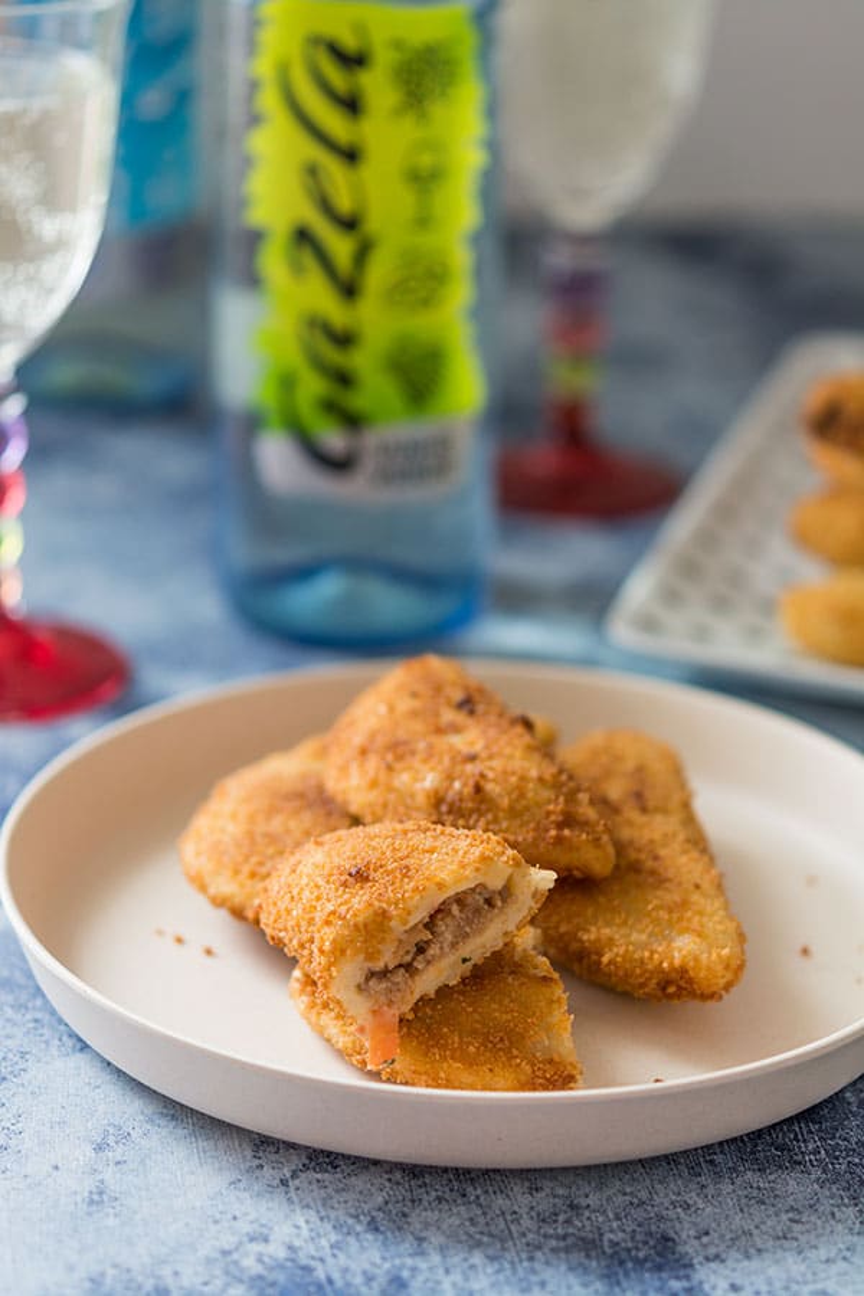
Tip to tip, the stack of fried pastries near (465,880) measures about 132 millimeters.
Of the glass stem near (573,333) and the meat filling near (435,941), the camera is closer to the meat filling.
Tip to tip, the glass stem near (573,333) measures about 78 millimeters.
